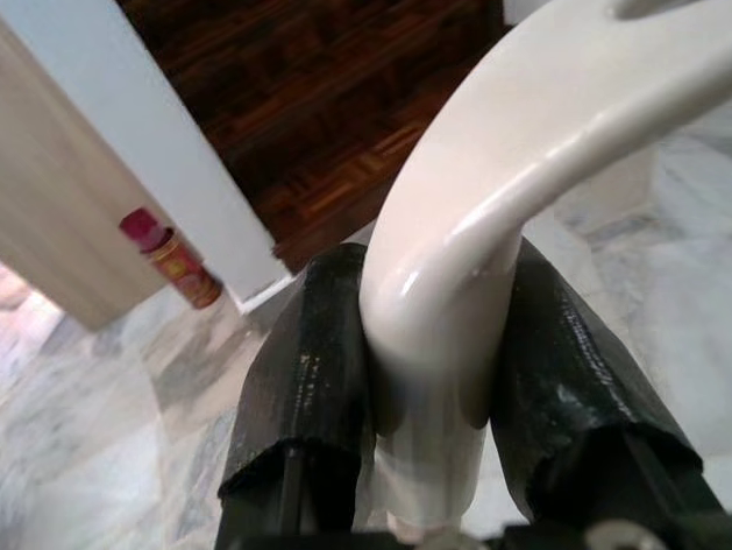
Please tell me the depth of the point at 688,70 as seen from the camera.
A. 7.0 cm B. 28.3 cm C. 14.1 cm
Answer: A
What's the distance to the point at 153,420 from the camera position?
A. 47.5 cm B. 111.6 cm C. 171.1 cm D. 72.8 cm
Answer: B
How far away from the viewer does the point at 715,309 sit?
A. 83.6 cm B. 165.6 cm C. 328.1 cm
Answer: A
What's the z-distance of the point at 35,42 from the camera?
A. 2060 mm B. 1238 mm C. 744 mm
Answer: C
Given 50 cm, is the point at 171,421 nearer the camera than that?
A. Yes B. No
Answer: B
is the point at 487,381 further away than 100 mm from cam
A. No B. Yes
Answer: A
